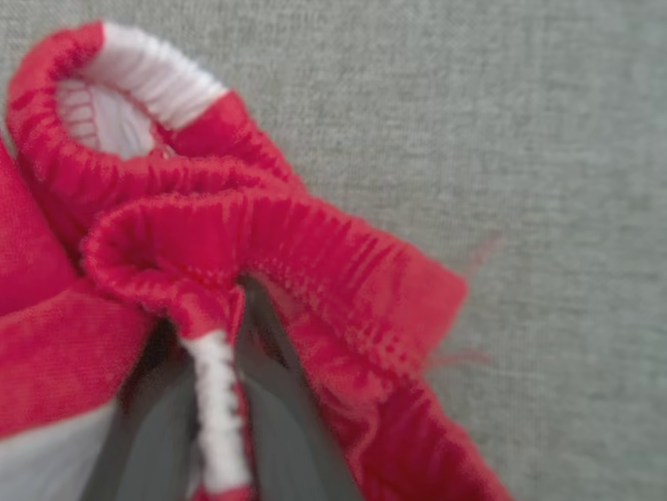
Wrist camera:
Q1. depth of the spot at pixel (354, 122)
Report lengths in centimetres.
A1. 8.1 centimetres

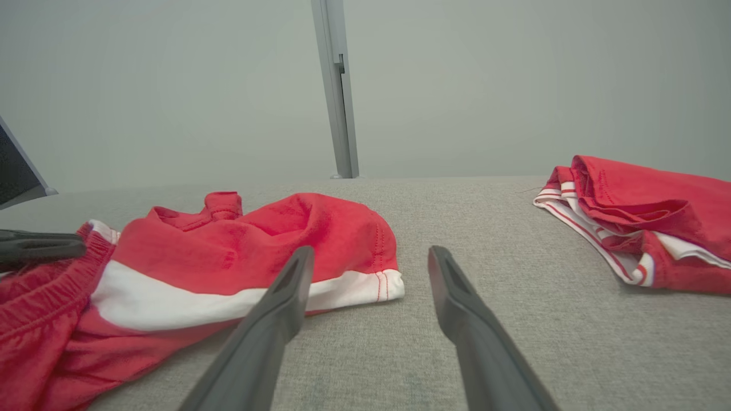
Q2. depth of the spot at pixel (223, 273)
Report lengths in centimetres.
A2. 16.4 centimetres

